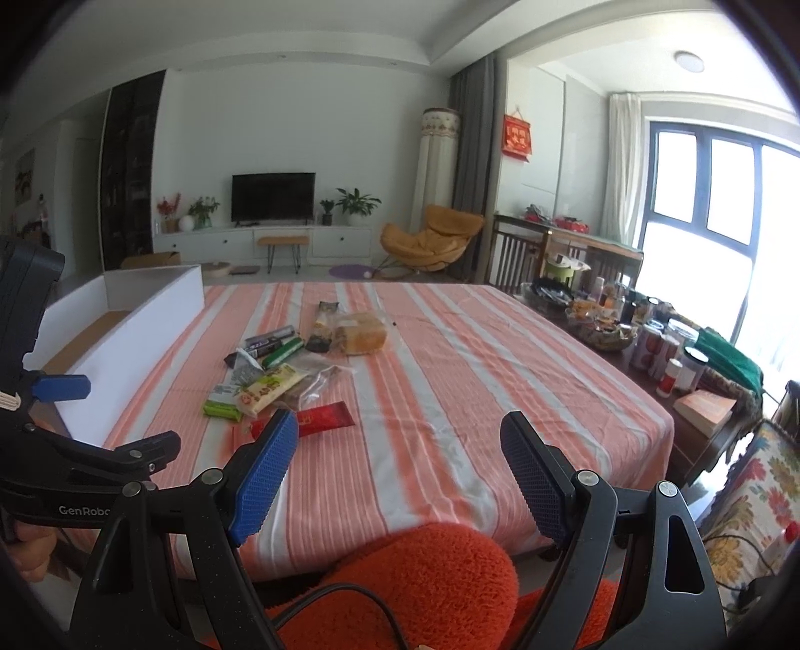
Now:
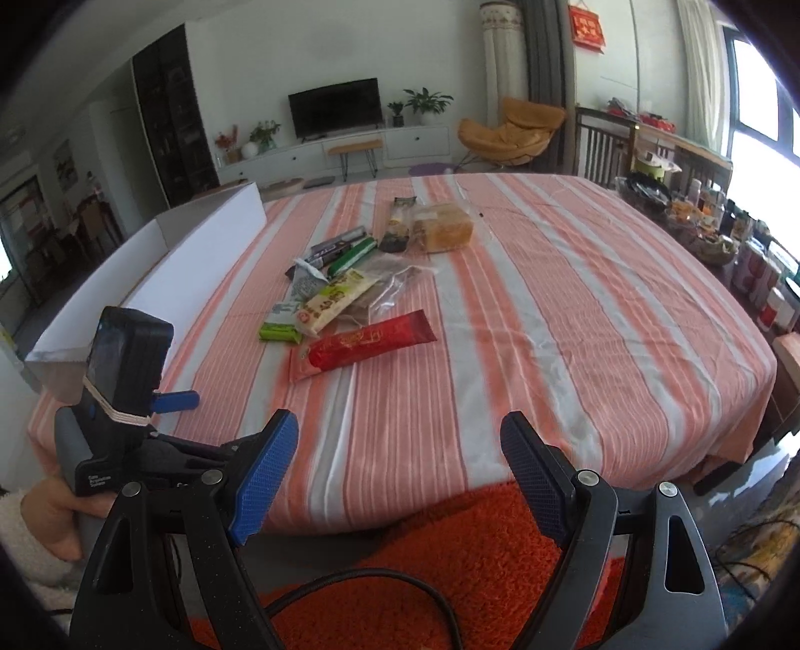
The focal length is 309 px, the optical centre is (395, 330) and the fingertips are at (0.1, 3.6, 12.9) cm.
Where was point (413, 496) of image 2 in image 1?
[345, 541]
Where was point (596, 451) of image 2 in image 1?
[491, 504]
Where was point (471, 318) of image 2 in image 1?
[383, 410]
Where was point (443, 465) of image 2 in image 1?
[366, 518]
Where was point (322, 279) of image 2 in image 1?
[259, 369]
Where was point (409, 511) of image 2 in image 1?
[343, 553]
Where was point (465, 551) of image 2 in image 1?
[414, 570]
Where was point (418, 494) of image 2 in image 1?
[349, 539]
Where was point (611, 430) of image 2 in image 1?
[503, 487]
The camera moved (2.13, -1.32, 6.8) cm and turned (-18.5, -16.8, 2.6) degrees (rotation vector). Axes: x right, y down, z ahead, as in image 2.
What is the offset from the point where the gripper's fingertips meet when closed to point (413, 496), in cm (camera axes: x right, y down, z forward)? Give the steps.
In image 1: (345, 541)
Lens distortion: too large to triangulate
Depth ≈ 18.1 cm
Right of the camera ≈ 1.2 cm
Down from the camera ≈ 10.9 cm
Offset = (right, down, depth) - fingertips = (1.2, 10.9, 18.1) - (0.1, 3.6, 12.9) = (1.1, 7.3, 5.2) cm
Between the fingers? no
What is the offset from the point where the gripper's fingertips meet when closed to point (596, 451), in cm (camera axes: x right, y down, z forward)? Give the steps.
In image 1: (491, 504)
Lens distortion: too large to triangulate
Depth ≈ 18.0 cm
Right of the camera ≈ 14.9 cm
Down from the camera ≈ 9.0 cm
Offset = (right, down, depth) - fingertips = (14.9, 9.0, 18.0) - (0.1, 3.6, 12.9) = (14.8, 5.4, 5.1) cm
Between the fingers? no
